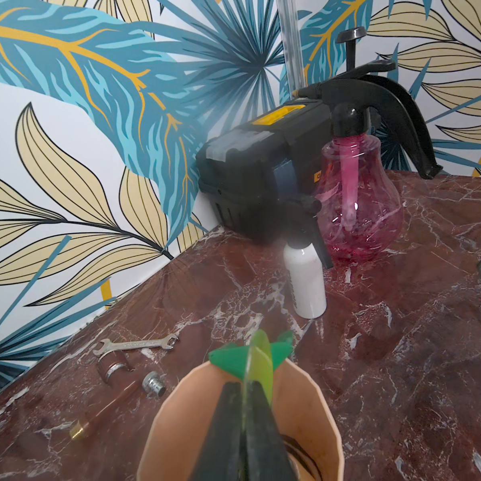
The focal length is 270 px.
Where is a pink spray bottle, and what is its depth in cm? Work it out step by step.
Position in the image: (360, 216)
Opposite edges: (338, 104), (368, 259)
Size in pixels = sqrt((368 - 338)**2 + (259 - 104)**2) = 158 px
Physical size ~ 23.8 cm
Depth = focal length * physical size / size in pixels = 270 * 23.8 / 158 = 40.7 cm
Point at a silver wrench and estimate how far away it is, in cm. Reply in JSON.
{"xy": [165, 343], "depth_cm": 41.8}
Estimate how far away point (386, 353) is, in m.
0.325
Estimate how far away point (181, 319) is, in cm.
45.4
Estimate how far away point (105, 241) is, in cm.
53.2
